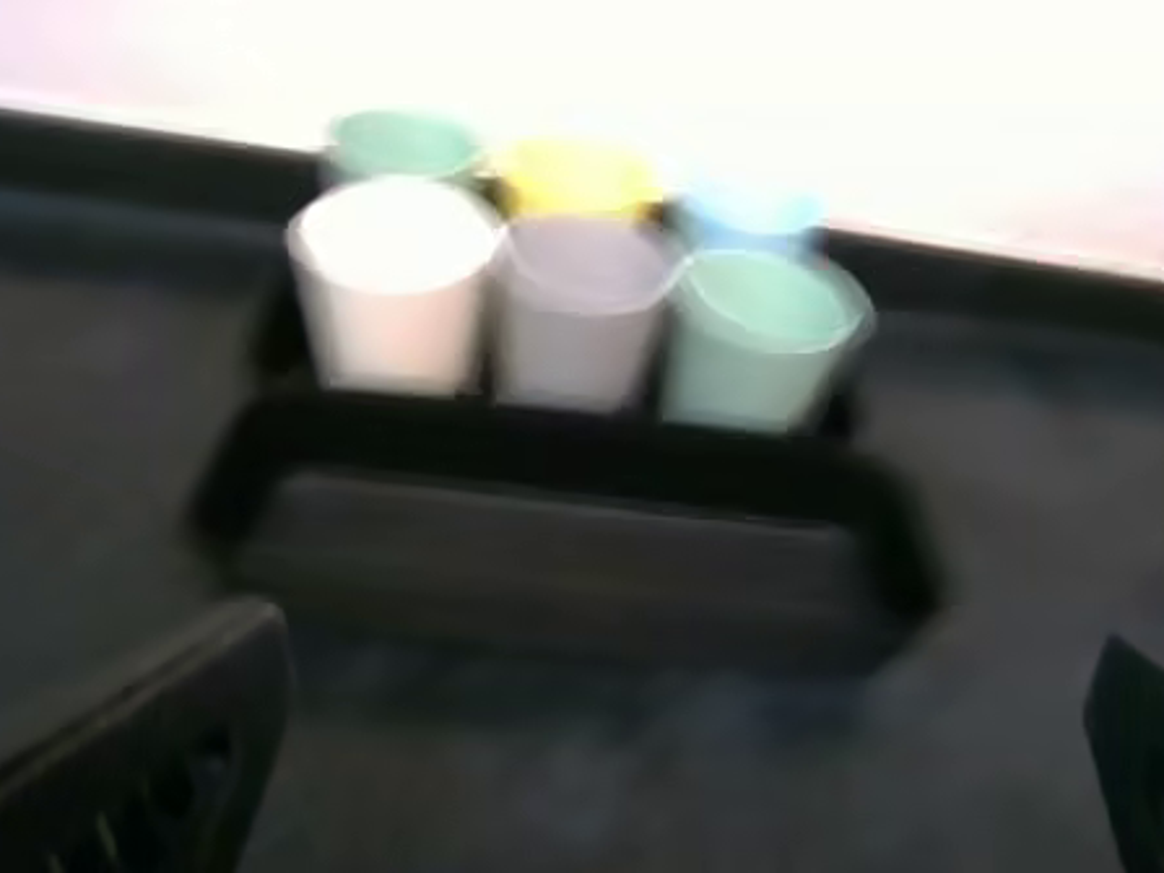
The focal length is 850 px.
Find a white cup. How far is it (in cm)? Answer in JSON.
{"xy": [393, 240], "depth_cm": 36.5}
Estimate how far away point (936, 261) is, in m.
0.536
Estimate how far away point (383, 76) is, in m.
0.473
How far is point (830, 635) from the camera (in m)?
0.304
